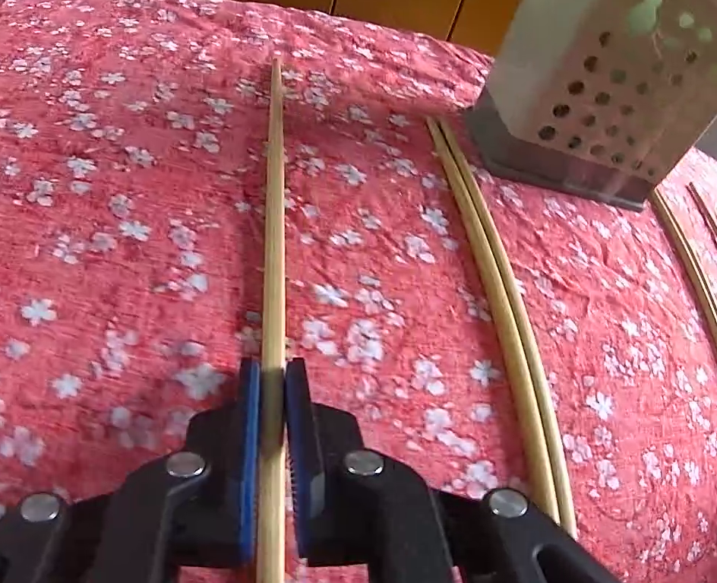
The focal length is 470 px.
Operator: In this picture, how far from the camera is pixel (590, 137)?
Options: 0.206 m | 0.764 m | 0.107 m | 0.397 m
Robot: 0.206 m
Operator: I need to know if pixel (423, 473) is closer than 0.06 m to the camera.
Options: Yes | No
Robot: No
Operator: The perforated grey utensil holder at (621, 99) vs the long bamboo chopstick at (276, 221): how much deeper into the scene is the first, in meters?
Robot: 0.027 m.
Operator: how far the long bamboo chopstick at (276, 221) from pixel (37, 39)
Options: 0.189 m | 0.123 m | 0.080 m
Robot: 0.189 m
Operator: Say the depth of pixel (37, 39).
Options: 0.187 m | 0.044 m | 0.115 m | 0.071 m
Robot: 0.187 m
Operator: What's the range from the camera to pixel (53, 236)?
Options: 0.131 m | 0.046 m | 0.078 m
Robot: 0.131 m
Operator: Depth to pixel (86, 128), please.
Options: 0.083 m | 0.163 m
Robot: 0.163 m
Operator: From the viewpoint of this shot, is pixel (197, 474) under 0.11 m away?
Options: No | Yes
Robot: Yes
